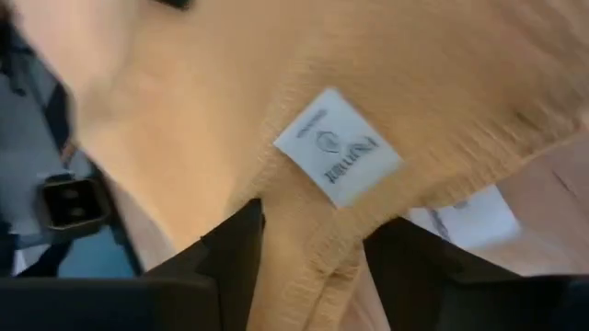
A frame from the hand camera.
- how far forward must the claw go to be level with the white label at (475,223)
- 5 millimeters
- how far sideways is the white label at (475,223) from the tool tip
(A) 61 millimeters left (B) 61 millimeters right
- (B)
